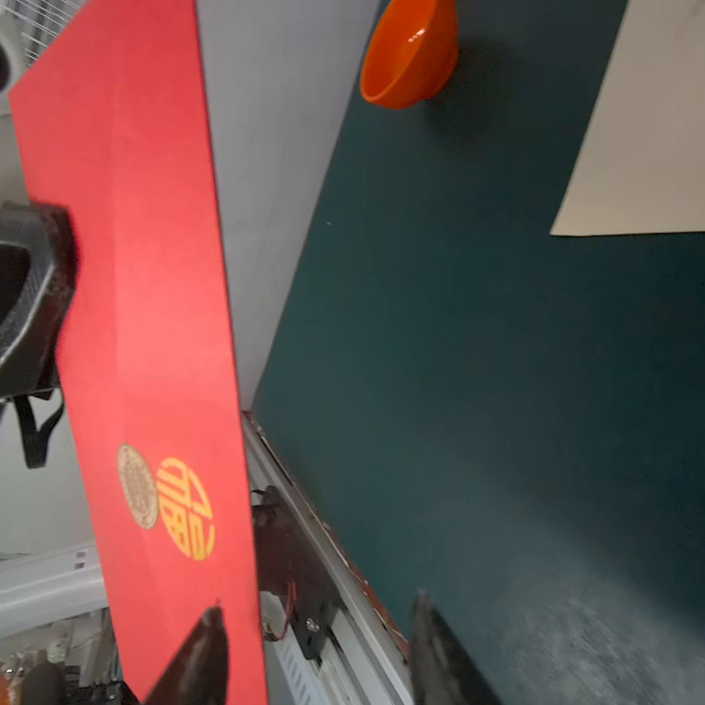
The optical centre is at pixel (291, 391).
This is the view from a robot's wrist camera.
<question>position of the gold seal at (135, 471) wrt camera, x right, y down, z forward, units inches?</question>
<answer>-2.1, 1.0, 5.3</answer>
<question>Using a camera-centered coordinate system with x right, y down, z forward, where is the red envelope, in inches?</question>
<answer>-1.8, -2.4, 4.0</answer>
